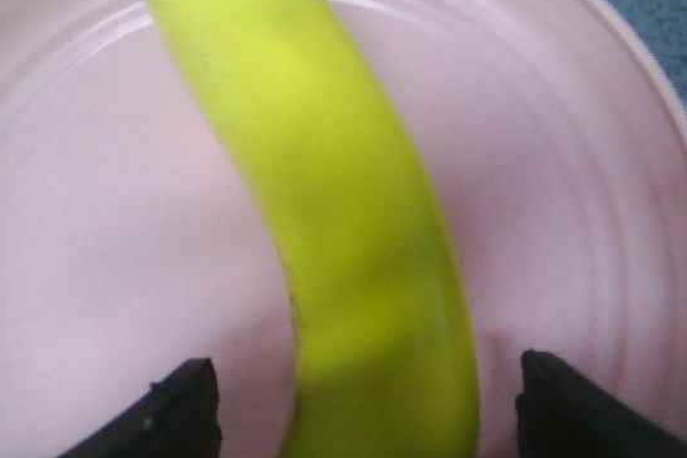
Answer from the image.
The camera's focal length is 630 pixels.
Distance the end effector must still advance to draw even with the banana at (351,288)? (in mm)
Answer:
Approximately 32 mm.
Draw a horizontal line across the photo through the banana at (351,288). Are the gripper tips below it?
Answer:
Yes.
